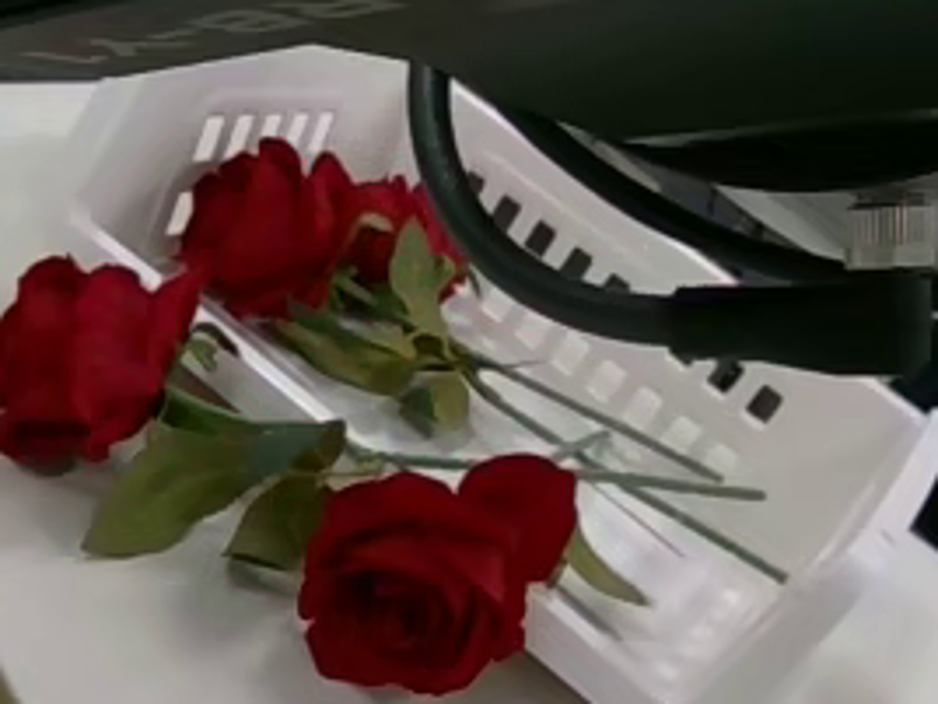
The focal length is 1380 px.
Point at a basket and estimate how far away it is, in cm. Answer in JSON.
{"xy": [666, 688], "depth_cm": 50.6}
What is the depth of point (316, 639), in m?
0.482
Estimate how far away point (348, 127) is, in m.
0.740
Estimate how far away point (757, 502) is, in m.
0.716
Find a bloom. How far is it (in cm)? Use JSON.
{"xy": [397, 579], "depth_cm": 46.4}
